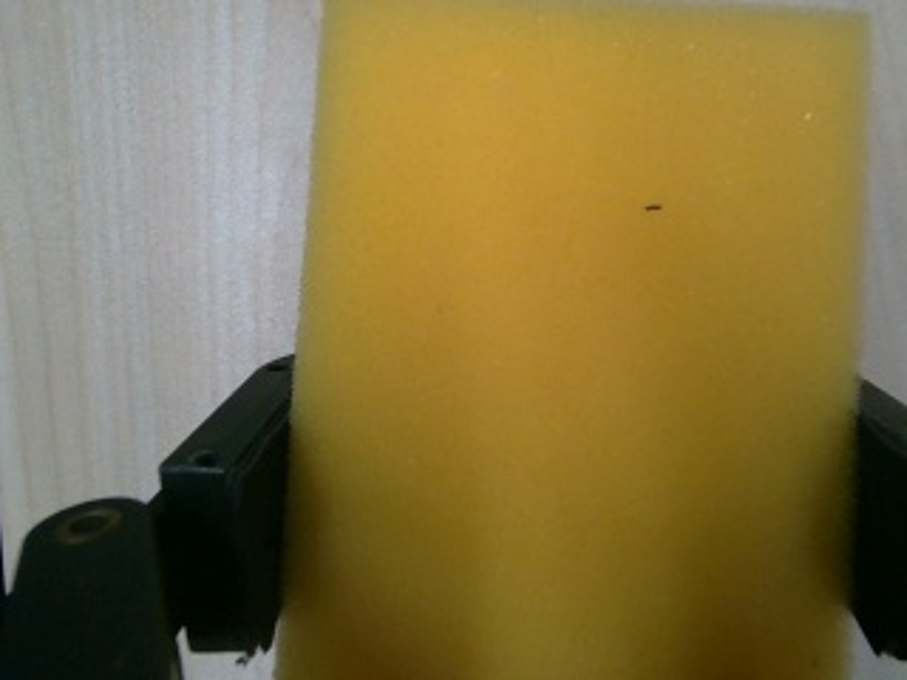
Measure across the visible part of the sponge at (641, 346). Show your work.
True size ≈ 6.0 cm
Edges: (298, 335), (854, 354)
Size in pixels = √((854 − 298)² + (354 − 335)²) = 556 px
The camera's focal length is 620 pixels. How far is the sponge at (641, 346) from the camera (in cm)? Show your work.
Depth = focal length × true size / size in pixels = 620 × 6.0 / 556 = 6.7 cm
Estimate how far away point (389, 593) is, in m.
0.063
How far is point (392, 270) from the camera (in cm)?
6.3
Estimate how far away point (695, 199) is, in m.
0.063
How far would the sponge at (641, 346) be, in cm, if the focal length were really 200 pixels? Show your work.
Depth = focal length × true size / size in pixels = 200 × 6.0 / 556 = 2.2 cm
